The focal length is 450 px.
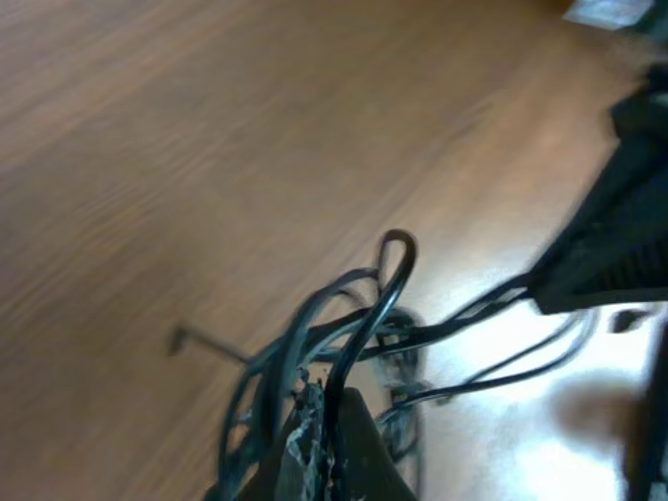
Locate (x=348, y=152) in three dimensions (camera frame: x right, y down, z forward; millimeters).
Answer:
(15, -101, 464)

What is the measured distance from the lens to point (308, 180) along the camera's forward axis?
1.429ft

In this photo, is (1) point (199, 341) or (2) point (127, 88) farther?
(2) point (127, 88)

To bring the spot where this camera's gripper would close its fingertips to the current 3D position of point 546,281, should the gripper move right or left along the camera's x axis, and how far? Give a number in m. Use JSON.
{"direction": "right", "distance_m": 0.089}

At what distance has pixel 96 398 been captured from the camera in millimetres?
312

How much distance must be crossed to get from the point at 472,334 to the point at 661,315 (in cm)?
26.0

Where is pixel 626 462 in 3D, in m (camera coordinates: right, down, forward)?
(0.275, 0.200, 0.417)

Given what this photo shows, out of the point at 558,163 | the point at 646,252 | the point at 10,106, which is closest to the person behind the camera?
the point at 646,252

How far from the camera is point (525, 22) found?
2.171ft

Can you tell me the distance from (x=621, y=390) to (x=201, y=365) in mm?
408

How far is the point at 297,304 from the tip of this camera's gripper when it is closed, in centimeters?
29.0

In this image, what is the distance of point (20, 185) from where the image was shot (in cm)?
35.5

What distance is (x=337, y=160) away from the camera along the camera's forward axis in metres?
0.457

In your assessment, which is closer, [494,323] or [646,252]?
[646,252]

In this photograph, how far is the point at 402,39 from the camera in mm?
562

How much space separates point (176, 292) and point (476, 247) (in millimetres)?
294

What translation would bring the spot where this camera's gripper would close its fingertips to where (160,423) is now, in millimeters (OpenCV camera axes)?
(-122, 88, 222)

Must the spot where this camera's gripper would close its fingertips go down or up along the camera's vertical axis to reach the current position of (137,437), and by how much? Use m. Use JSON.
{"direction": "down", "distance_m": 0.095}

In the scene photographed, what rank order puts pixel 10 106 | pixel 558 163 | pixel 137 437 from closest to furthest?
pixel 137 437
pixel 10 106
pixel 558 163

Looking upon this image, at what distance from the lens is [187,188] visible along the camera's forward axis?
395 millimetres

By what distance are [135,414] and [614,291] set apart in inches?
11.92

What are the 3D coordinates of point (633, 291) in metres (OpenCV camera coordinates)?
(0.123, 0.017, 0.183)

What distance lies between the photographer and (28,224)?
34.4 centimetres

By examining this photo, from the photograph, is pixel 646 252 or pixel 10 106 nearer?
pixel 646 252

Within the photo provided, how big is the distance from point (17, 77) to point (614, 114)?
0.451m

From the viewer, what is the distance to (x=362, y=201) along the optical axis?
445mm

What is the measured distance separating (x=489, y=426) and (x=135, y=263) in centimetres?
32.6
